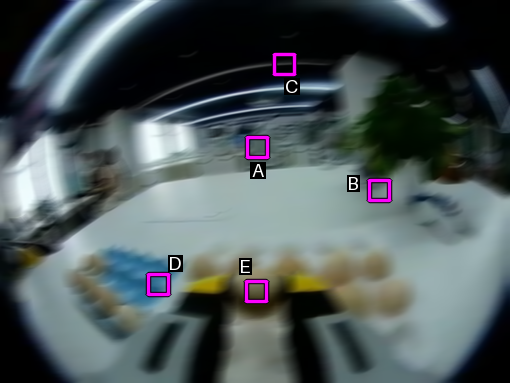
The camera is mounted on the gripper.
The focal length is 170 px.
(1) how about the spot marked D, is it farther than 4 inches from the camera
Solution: Yes
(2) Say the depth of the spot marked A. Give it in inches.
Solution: 95.8 inches
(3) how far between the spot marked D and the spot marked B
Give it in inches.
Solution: 24.2 inches
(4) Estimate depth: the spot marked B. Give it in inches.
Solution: 17.5 inches
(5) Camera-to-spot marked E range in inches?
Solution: 3.7 inches
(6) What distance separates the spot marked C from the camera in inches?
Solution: 113.2 inches
